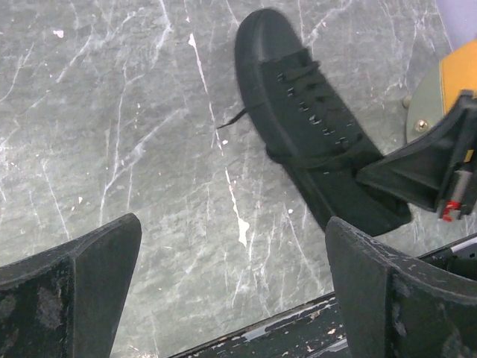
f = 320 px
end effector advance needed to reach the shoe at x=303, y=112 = 16.2 centimeters
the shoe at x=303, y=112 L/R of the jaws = Right
